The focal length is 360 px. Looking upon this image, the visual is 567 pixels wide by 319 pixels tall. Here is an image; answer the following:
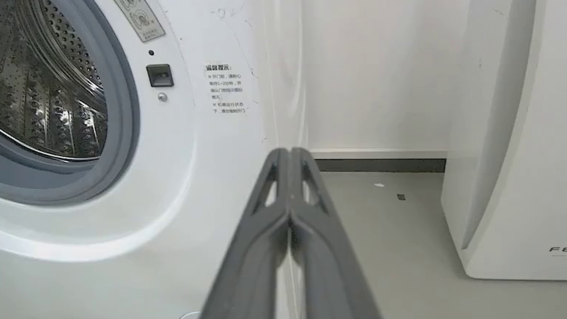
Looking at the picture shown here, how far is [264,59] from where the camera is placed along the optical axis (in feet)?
1.067

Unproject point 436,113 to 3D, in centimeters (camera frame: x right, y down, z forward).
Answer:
(36.4, -11.1, 84.9)

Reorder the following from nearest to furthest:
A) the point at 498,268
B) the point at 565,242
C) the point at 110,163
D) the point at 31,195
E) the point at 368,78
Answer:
the point at 110,163
the point at 31,195
the point at 565,242
the point at 498,268
the point at 368,78

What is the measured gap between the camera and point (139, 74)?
0.340 m

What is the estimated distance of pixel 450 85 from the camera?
0.807 metres

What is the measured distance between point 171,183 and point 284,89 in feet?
0.595

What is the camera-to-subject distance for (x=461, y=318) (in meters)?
0.625

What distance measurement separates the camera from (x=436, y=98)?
830 millimetres

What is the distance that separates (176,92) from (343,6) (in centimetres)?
53.0

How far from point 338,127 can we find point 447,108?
0.848ft

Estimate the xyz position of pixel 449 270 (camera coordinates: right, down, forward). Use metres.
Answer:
(0.320, 0.213, 0.705)

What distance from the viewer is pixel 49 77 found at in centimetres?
68.9

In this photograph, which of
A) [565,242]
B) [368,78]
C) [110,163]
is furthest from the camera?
[368,78]

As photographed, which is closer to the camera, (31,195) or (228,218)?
(228,218)

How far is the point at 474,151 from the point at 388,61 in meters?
0.303

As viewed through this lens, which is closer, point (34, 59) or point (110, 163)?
point (110, 163)

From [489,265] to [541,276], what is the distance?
98mm

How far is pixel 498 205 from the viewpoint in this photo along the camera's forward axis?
0.551m

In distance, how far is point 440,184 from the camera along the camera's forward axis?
2.957 ft

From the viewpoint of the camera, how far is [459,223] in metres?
0.675

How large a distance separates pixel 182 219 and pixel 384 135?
622 mm

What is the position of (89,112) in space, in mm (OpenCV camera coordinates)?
(-392, -95, 719)

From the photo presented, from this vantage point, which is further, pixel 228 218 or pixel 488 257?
pixel 488 257
